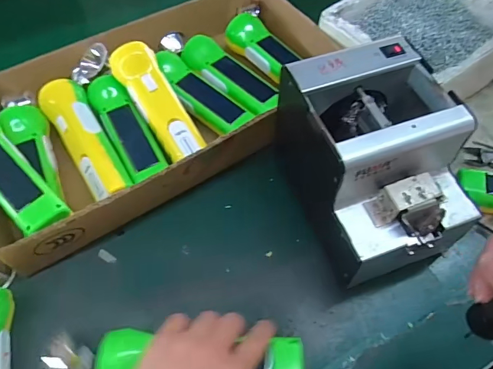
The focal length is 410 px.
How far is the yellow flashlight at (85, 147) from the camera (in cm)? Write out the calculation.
Endpoints: (50, 81), (112, 195)
Actual size ≈ 14.3 cm
Size in the image = √((112 - 50)² + (195 - 81)²) = 130 px
Distance from the camera = focal length · actual size / size in the image = 410 · 14.3 / 130 = 45.1 cm
